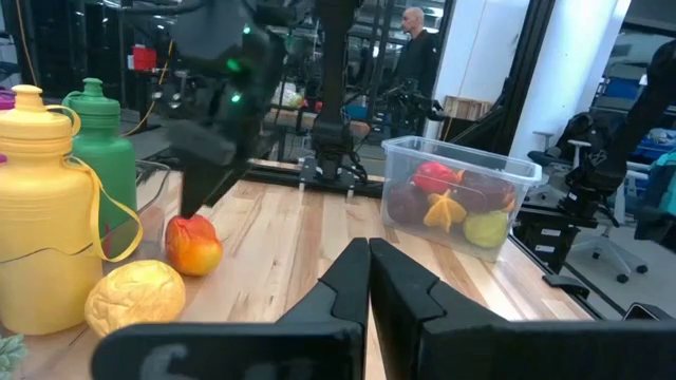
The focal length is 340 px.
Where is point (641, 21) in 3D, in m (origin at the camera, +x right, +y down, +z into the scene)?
(3.393, -1.939, 3.821)

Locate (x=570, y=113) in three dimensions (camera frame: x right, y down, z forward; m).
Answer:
(2.410, -0.839, 3.543)

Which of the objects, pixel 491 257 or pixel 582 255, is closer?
pixel 491 257

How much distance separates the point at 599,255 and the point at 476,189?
2930mm

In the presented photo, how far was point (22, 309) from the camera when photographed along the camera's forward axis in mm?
275

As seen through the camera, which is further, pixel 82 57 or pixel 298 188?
pixel 82 57

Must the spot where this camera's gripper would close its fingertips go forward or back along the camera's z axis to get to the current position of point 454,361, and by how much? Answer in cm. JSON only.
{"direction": "back", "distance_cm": 6.2}

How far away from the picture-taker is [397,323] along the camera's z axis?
74mm

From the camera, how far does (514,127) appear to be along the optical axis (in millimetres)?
714

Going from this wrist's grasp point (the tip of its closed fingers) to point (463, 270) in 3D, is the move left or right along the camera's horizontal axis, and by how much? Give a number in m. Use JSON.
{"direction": "right", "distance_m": 0.176}

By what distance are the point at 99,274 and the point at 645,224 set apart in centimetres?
274.6

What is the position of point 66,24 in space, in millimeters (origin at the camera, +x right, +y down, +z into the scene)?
(-3264, -2011, 4030)

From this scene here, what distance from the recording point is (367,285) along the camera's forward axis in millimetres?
73

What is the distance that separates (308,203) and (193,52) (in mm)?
428

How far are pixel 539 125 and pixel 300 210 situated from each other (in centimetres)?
370.0

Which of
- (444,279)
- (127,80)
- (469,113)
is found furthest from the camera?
(127,80)

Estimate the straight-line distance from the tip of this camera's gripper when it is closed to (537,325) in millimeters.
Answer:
75

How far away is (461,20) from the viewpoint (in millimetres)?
3493

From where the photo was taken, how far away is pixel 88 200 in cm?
28.4

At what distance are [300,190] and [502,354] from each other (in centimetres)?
71.9

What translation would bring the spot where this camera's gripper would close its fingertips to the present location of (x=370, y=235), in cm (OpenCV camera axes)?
(4.1, 5.3, 47.4)

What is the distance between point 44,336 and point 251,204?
373mm

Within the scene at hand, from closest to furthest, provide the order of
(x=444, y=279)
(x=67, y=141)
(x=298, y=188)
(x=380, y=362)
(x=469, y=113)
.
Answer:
(x=67, y=141) < (x=380, y=362) < (x=444, y=279) < (x=298, y=188) < (x=469, y=113)

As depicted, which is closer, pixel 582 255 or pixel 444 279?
pixel 444 279

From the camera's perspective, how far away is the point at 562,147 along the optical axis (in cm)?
347.1

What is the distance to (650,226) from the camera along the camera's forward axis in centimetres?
206.9

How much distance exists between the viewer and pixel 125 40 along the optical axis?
13.662ft
